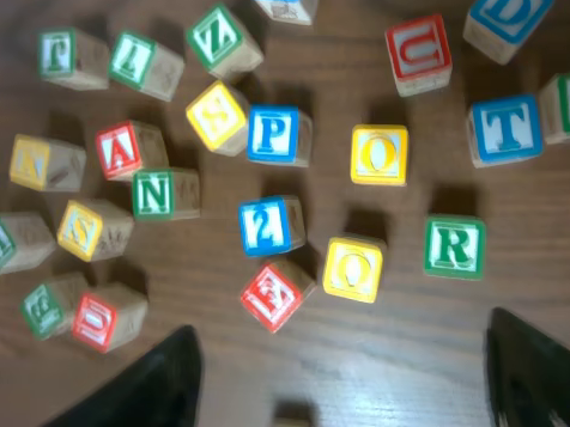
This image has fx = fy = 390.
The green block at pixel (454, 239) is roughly 3.0 cm across.
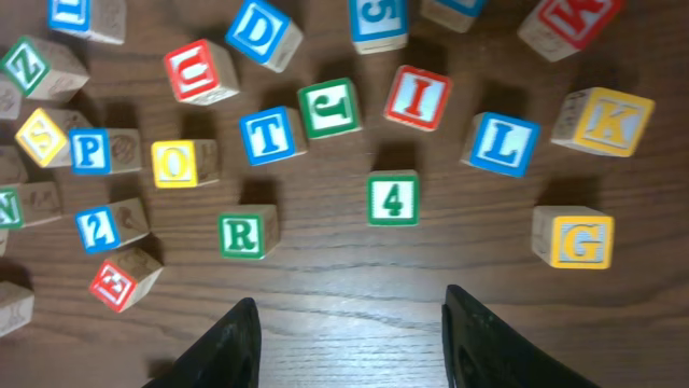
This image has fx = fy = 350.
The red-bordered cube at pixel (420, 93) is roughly 3.1 cm across.
